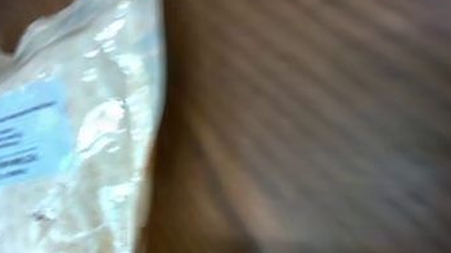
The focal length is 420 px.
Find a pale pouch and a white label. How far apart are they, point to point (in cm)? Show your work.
Pale pouch: at (59, 102), depth ≈ 14.5 cm
White label: at (17, 127), depth ≈ 15.3 cm
Difference across the image ≈ 2.0 cm
Depth difference = 15.3 − 14.5 = 0.8 cm
Straight-line distance = √(difference across the image² + depth difference²) = √(2.0² + 0.8²) = 2.2 cm
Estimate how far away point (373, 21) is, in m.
0.12
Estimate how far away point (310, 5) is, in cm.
12.7
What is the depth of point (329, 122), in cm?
12.6
